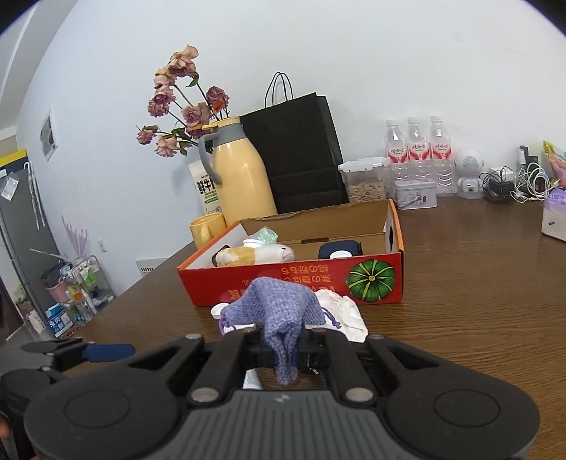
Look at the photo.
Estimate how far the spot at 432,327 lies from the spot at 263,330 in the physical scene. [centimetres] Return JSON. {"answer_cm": 22.4}
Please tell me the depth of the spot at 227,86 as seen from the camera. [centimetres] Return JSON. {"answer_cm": 73.5}
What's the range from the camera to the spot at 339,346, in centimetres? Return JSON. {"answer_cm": 8.5}
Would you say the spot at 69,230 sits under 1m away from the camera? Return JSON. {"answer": false}
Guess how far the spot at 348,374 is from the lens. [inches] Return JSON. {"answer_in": 2.6}
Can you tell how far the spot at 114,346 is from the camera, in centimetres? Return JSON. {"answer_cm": 21.3}
